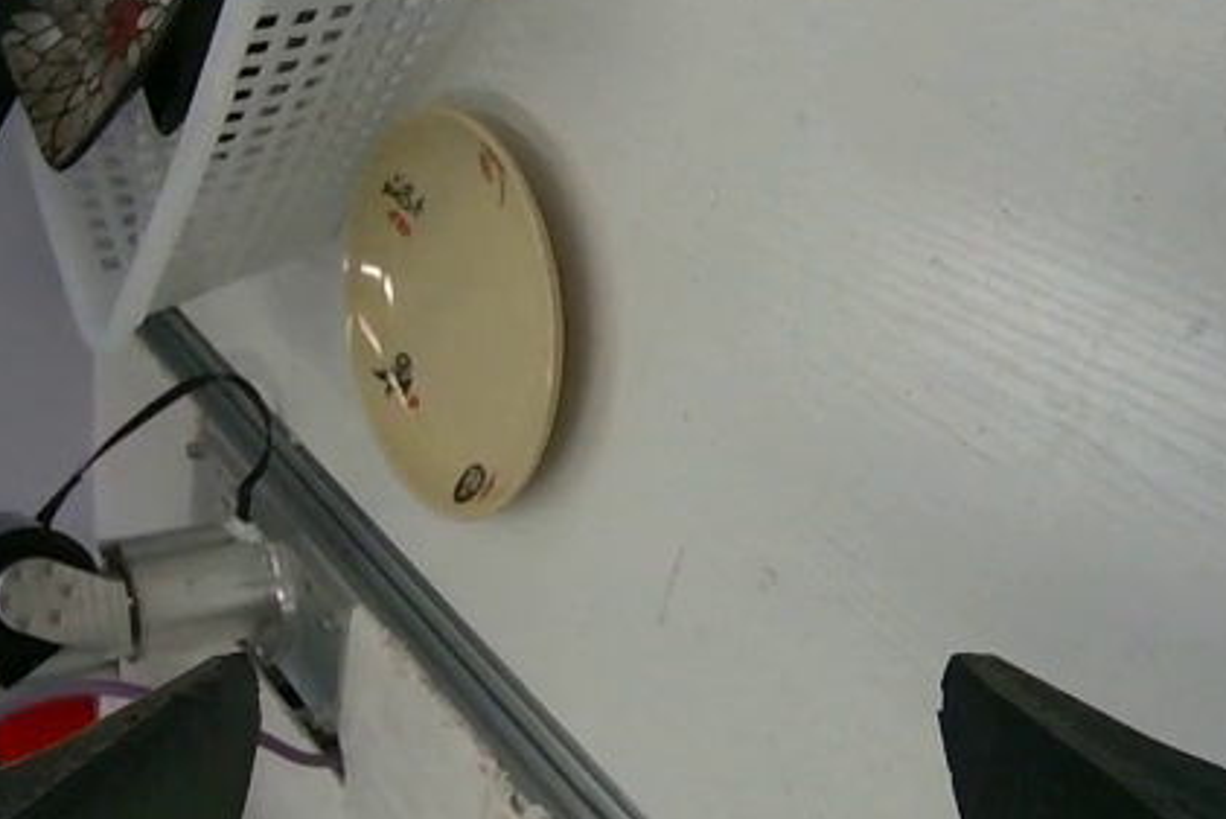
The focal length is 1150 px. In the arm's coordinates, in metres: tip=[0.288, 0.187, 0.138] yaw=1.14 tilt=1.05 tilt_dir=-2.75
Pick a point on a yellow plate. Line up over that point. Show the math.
Yellow plate: at (455, 290)
Spot straight below the gripper: (1160, 515)
Error right in the image ≈ -0.271 m
Error up in the image ≈ 0.042 m
Image right, in the arm's axes = (cos(yaw), sin(yaw)) = (cos(1.14), sin(1.14)) = (0.418, 0.909)
Image up, in the arm's axes = (-sin(yaw), cos(yaw)) = (-0.909, 0.418)
Move = error right * image right + error up * image up = -0.271 * (0.418, 0.909) + 0.042 * (-0.909, 0.418) = (-0.151, -0.229) m
Goal = tip + move = (0.288, 0.187) + (-0.151, -0.229) = (0.137, -0.042) m
Distance to move = sqrt((-0.151)^2 + (-0.229)^2) = 0.274 m
Already lined up (within 0.02 m)? 0.274 >= 0.02, so no
